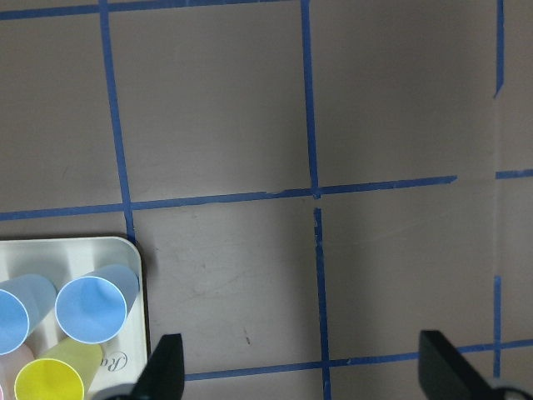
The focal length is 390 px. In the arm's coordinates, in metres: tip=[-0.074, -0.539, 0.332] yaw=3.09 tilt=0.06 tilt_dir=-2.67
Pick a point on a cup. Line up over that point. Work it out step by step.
Cup: at (95, 302)
Going straight down, the gripper lands at: (267, 223)
Error right in the image ≈ -0.217 m
Error up in the image ≈ -0.088 m
Image right, in the arm's axes = (cos(yaw), sin(yaw)) = (cos(3.09), sin(3.09)) = (-0.999, 0.052)
Image up, in the arm's axes = (-sin(yaw), cos(yaw)) = (-0.052, -0.999)
Move = error right * image right + error up * image up = -0.217 * (-0.999, 0.052) + (-0.088) * (-0.052, -0.999) = (0.221, 0.077) m
Target = tip + move = (-0.074, -0.539) + (0.221, 0.077) = (0.147, -0.462) m
Length of the move = sqrt(0.221^2 + 0.077^2) = 0.234 m
Lined up before moving (within 0.02 m)? 0.234 >= 0.02, so no
